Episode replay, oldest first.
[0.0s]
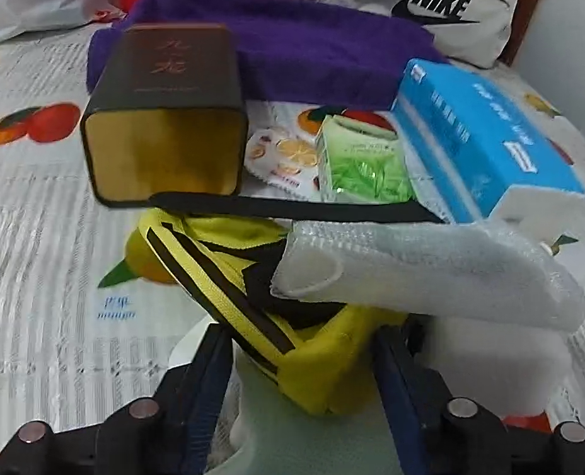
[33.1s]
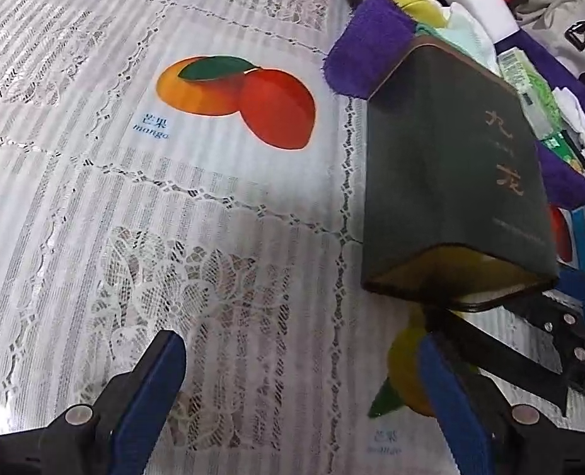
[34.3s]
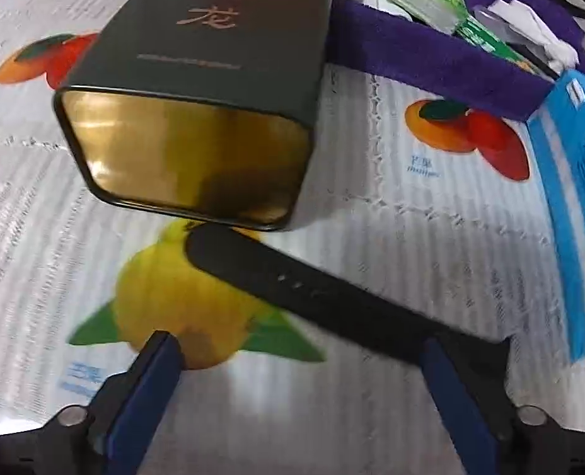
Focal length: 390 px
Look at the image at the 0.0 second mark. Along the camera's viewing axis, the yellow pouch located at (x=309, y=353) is 10.0 centimeters out.
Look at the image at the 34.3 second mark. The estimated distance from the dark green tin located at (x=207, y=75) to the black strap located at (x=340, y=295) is 8.7 centimeters.
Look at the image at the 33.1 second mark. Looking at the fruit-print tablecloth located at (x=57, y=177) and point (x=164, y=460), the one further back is the fruit-print tablecloth located at (x=57, y=177).
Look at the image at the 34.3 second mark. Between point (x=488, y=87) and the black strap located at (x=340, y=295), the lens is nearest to the black strap located at (x=340, y=295).
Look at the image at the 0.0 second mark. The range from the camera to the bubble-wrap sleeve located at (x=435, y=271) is 11.1 centimeters.
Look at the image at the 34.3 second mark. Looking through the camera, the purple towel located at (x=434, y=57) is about 18.9 centimeters away.
